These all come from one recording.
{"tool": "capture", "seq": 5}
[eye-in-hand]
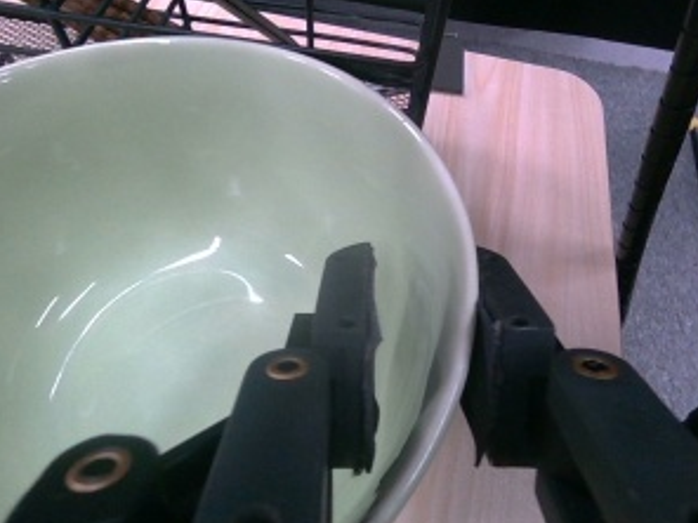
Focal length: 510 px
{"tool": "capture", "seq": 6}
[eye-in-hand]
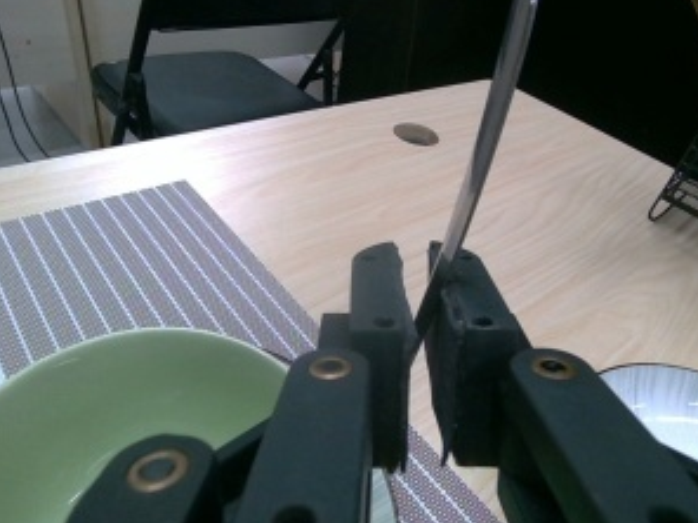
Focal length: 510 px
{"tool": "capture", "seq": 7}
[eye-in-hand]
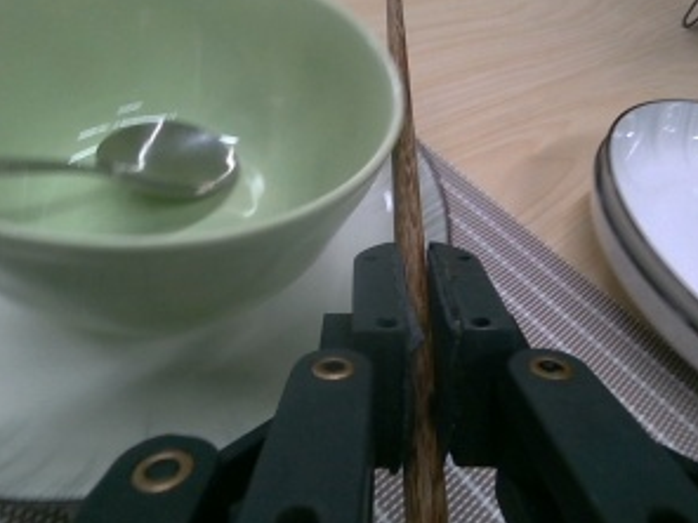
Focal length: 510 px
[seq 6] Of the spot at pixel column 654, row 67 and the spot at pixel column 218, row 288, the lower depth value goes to the spot at pixel column 218, row 288.
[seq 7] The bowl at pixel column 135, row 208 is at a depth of 167mm.
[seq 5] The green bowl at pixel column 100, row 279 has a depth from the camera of 172mm.
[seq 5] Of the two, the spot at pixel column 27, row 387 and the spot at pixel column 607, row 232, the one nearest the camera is the spot at pixel column 27, row 387.
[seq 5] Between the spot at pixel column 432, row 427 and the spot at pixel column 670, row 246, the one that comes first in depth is the spot at pixel column 432, row 427.
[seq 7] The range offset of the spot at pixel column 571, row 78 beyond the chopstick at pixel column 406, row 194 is 218mm.
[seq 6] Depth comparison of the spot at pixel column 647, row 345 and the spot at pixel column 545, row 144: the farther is the spot at pixel column 545, row 144.
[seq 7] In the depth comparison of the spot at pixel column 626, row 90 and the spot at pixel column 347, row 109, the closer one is the spot at pixel column 347, row 109.
